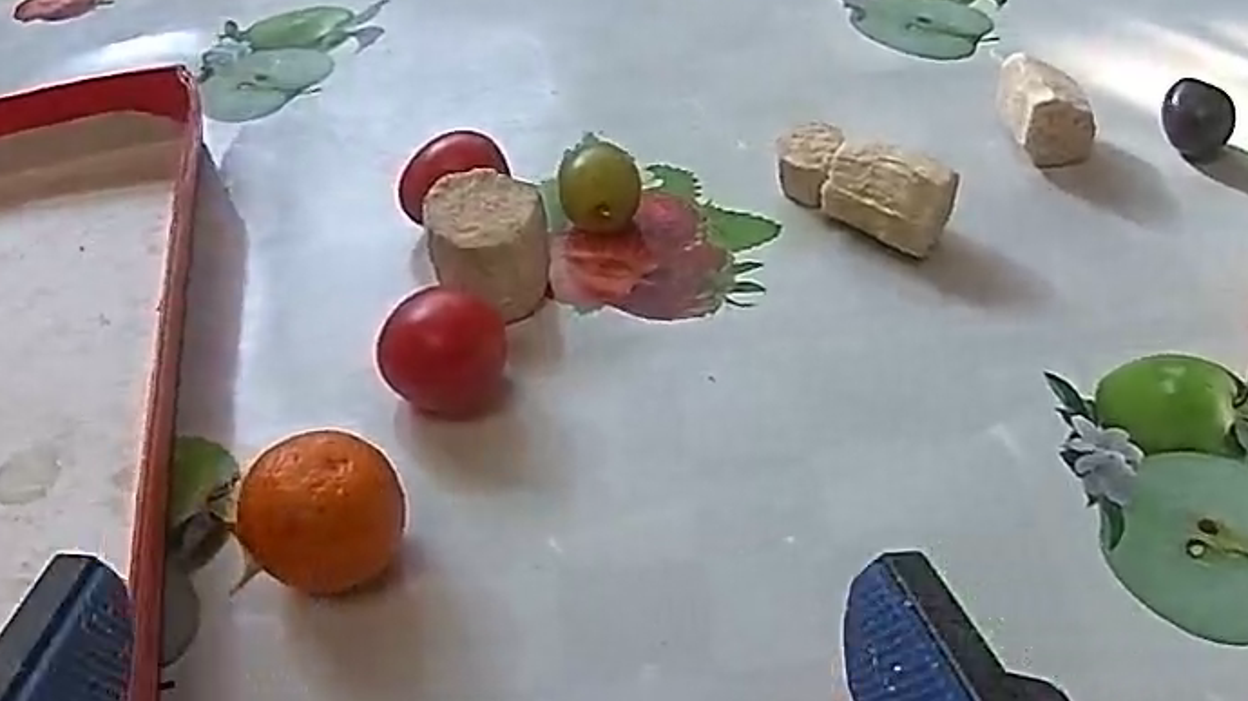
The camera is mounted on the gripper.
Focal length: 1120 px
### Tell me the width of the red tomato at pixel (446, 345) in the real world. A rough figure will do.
Something like 3 centimeters.

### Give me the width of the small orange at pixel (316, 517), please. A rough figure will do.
Around 4 centimeters across.

